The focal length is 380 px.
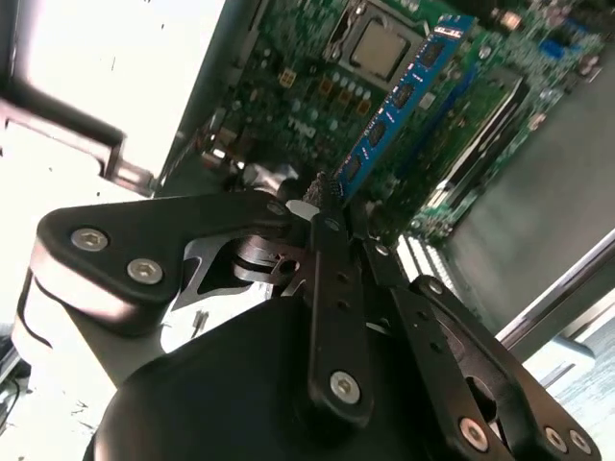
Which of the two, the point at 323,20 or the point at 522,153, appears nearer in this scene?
the point at 323,20

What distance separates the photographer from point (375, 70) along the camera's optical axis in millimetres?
303

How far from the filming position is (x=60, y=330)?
75 millimetres

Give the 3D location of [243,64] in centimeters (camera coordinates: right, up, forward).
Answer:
(-5.1, 13.1, 30.6)

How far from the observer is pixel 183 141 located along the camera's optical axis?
0.225 meters

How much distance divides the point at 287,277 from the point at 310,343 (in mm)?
44

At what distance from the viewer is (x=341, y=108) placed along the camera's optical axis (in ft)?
1.055

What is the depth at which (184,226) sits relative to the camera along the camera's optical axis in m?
0.092

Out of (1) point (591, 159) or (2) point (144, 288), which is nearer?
(2) point (144, 288)

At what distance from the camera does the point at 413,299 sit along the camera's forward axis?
10.2 cm

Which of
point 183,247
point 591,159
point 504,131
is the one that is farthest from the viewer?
point 504,131

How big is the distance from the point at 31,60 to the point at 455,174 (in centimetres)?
26.1

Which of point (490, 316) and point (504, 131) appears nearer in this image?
point (490, 316)

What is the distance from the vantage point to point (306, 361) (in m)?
0.070

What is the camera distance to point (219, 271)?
111 millimetres

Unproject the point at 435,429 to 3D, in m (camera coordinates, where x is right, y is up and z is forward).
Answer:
(0.023, -0.036, 0.066)

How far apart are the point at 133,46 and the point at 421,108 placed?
23.3 cm

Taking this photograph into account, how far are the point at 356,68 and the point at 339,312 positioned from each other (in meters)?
0.265

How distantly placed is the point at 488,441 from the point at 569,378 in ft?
1.783

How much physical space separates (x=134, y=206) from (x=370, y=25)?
26.2 centimetres

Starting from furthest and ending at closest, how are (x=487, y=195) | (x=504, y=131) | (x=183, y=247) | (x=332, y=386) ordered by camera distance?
1. (x=487, y=195)
2. (x=504, y=131)
3. (x=183, y=247)
4. (x=332, y=386)

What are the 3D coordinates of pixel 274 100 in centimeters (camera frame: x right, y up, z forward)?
(-2.7, 10.7, 31.9)

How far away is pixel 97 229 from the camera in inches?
3.10
